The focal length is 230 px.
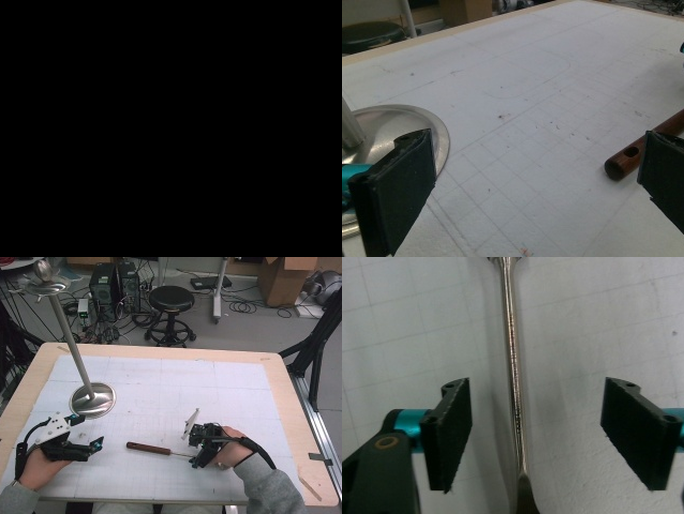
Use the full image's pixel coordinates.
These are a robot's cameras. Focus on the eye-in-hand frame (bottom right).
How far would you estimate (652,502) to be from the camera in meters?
0.122

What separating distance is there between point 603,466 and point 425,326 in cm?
11.6

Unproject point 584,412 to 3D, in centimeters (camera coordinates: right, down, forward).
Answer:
(3.7, 1.4, 12.0)

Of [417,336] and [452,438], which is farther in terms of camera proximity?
[417,336]

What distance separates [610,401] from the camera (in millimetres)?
85

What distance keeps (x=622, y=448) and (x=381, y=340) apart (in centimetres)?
12.0

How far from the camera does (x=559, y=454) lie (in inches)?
4.75

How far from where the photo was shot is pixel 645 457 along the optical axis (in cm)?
6.7

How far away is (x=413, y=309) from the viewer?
11.7 centimetres

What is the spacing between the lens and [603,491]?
0.399 feet

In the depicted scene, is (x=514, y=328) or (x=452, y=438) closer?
(x=452, y=438)

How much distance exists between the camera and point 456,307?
0.385ft

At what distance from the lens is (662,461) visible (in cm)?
6.3

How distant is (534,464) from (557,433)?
0.066 feet

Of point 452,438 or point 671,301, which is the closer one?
point 452,438

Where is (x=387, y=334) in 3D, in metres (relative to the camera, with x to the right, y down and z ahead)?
(-0.064, -0.026, 0.118)

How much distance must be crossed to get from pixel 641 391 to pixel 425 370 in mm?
111

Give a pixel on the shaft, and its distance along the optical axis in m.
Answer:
(513,364), 0.119 m
